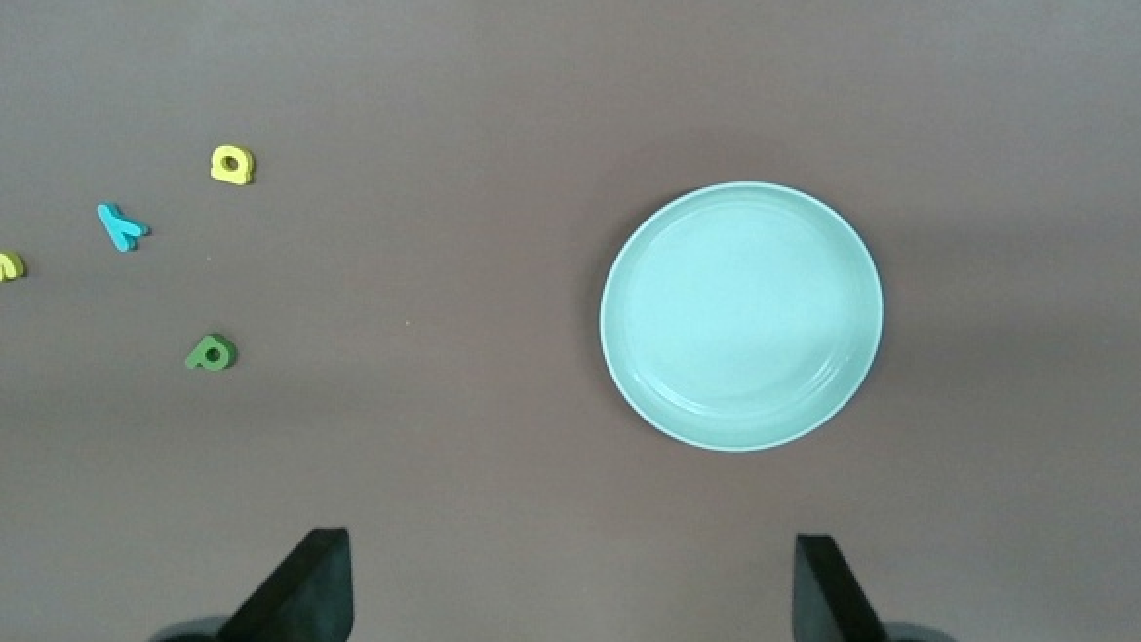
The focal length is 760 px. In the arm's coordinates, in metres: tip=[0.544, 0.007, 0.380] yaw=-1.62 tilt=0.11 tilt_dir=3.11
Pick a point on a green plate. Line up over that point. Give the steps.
Green plate: at (742, 317)
Spot straight below the gripper: (607, 239)
Gap right in the image ≈ 0.096 m
Gap up in the image ≈ -0.056 m
Image right, in the arm's axes = (cos(yaw), sin(yaw)) = (cos(-1.62), sin(-1.62)) = (-0.049, -0.999)
Image up, in the arm's axes = (-sin(yaw), cos(yaw)) = (0.999, -0.049)
Move = gap right × image right + gap up × image up = 0.096 × (-0.049, -0.999) + (-0.056) × (0.999, -0.049) = (-0.061, -0.093) m
Goal = tip + move = (0.544, 0.007) + (-0.061, -0.093) = (0.483, -0.086) m
Distance to move = √((-0.061)² + (-0.093)²) = 0.111 m
Lined up to begin with (within 0.02 m)? 0.111 ≥ 0.02, so no
